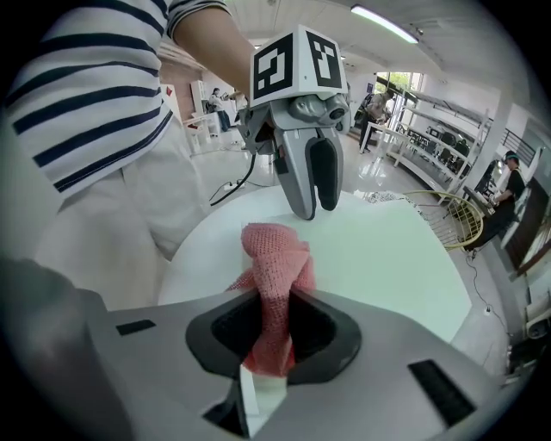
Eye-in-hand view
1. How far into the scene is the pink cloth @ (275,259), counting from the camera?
I'd say 0.095 m.
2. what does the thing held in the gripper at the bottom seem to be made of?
it looks like soft, textured fabric.
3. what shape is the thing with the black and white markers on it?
it's shaped like a cube.
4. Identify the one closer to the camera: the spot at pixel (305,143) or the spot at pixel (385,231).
The spot at pixel (305,143) is the nearer one.
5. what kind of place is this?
a bright indoor lab or workshop
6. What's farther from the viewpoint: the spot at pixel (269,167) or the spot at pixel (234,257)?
It would be the spot at pixel (269,167).
